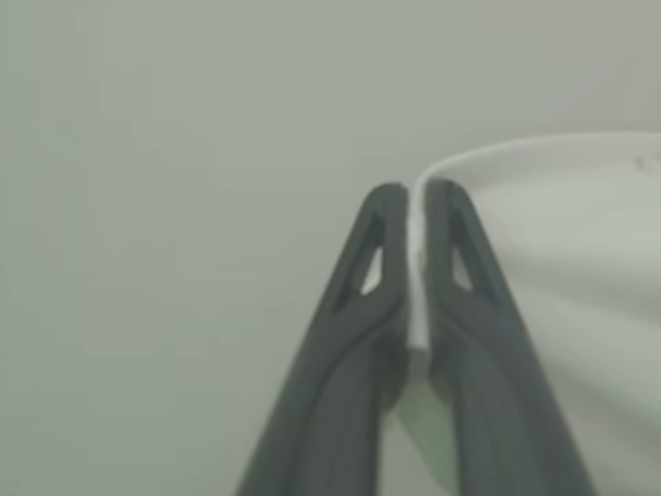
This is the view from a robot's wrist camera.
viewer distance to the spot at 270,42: 326 millimetres.
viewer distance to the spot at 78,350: 420 millimetres.
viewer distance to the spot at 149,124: 370 millimetres.
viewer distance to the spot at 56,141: 386 millimetres.
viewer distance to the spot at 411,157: 326 millimetres.
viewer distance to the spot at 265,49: 328 millimetres.
